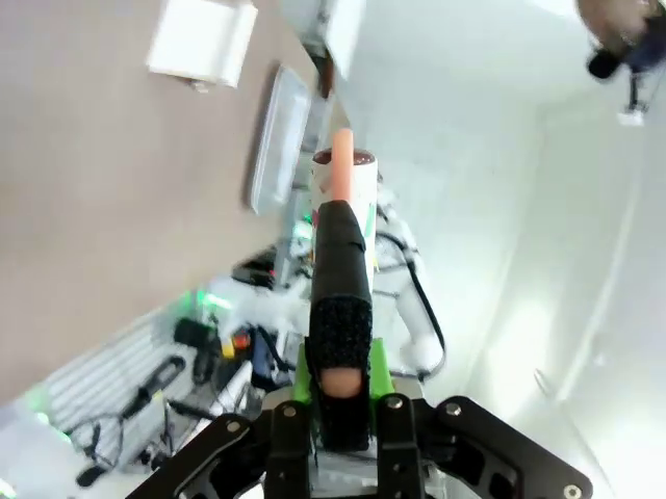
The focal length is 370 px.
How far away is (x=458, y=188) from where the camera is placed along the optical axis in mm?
3923

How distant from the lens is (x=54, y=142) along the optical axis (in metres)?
0.261

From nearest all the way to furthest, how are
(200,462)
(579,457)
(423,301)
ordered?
1. (200,462)
2. (423,301)
3. (579,457)

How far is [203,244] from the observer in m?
0.671

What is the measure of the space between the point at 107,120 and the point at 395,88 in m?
3.988

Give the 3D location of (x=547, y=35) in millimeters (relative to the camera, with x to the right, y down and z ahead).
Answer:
(1725, -1938, 2365)

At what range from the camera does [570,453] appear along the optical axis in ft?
6.103

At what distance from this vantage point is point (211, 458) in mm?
87

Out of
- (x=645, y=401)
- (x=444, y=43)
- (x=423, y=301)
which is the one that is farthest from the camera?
(x=444, y=43)

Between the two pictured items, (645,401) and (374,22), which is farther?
(374,22)

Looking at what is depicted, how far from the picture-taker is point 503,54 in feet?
9.577

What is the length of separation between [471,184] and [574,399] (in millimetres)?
2580

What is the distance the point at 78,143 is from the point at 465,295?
4.204m

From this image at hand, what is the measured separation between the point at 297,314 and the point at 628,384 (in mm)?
1848

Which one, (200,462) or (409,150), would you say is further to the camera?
(409,150)

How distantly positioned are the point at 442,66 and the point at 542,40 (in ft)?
4.165

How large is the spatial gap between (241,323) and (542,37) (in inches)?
125.86

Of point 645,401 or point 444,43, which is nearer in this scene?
point 645,401

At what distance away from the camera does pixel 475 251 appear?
402.4cm

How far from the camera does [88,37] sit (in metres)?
0.247

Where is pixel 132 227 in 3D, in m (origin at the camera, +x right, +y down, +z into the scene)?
(-0.267, -0.054, 0.432)

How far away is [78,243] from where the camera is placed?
0.336 metres

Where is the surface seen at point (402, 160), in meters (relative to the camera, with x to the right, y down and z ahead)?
(0.669, -1.172, 3.912)
